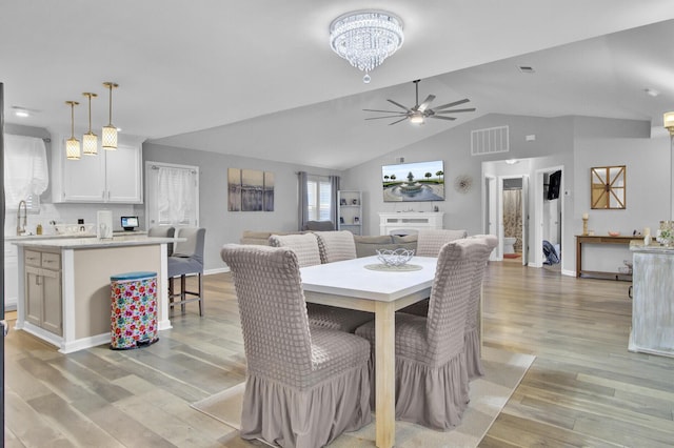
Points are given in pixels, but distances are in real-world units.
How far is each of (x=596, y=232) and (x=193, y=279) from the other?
6757 mm

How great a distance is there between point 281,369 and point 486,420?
1111 millimetres

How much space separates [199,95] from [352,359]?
3.26 m

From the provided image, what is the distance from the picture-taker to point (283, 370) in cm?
179

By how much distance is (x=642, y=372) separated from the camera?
8.80 feet

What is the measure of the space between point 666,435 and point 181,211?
21.8 ft

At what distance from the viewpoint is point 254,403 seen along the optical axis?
1.93m

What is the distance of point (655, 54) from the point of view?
339cm

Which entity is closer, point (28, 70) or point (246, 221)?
point (28, 70)

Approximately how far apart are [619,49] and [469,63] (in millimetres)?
1451

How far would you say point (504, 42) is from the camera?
9.41ft

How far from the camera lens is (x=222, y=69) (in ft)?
11.2

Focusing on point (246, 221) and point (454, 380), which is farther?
point (246, 221)

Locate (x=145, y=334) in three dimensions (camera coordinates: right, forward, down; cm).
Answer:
(-159, 335, 93)

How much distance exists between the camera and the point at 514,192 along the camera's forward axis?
421 inches

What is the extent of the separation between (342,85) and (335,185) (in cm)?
631

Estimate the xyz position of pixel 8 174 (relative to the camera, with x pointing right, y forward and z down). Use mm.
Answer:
(-4005, 4910, -611)

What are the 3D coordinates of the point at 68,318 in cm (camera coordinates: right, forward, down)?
(-216, 324, 76)

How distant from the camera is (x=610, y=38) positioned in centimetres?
335

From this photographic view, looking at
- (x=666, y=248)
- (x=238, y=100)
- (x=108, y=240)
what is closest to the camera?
(x=666, y=248)

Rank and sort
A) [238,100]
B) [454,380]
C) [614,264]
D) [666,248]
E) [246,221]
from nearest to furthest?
[454,380]
[666,248]
[238,100]
[614,264]
[246,221]

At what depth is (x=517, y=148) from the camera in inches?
314
